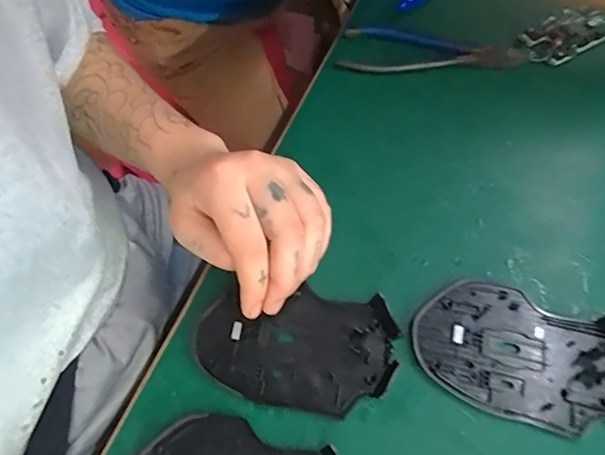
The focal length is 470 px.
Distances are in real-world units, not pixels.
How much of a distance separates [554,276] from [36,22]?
32.8 centimetres

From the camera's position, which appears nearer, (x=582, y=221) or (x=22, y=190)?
(x=22, y=190)

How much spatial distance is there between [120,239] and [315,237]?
0.626 ft

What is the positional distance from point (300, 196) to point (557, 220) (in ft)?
0.585

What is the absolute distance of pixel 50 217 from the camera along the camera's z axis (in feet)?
0.839

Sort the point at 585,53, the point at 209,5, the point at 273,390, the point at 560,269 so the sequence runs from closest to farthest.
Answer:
the point at 273,390 → the point at 560,269 → the point at 585,53 → the point at 209,5

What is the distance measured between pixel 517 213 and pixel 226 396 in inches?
8.67

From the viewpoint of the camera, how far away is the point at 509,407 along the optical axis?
0.255m

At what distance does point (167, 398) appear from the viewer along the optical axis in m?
0.270

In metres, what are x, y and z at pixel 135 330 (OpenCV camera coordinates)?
(-0.122, 0.075, 0.352)

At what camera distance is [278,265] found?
25.6 centimetres

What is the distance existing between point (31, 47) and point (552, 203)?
1.093 feet

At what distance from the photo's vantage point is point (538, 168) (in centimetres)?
34.4

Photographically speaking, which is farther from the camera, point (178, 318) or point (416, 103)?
point (416, 103)

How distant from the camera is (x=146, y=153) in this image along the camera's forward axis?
330mm

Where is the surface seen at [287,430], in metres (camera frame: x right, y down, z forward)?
(-0.008, 0.109, 0.258)

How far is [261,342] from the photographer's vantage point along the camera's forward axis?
0.281 metres

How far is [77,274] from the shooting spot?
0.297m

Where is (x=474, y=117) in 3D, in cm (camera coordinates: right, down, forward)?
(13.9, -8.9, 37.9)

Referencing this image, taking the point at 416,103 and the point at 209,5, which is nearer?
the point at 416,103

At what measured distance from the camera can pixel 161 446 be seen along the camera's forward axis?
0.839ft

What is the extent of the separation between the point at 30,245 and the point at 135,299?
119mm

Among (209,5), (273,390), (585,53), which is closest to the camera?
(273,390)
